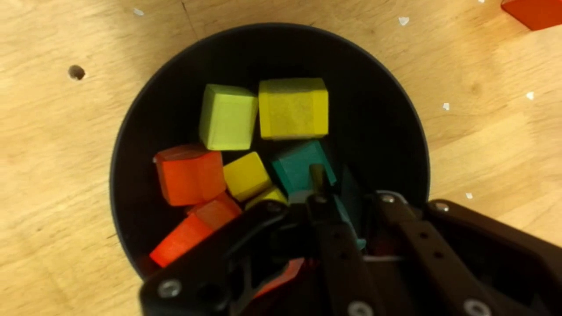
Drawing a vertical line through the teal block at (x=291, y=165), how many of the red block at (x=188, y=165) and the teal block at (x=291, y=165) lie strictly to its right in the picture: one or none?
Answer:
none
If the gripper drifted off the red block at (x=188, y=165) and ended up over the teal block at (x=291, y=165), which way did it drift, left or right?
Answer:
right
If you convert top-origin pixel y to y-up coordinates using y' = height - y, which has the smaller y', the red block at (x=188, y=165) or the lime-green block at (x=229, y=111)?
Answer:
the red block
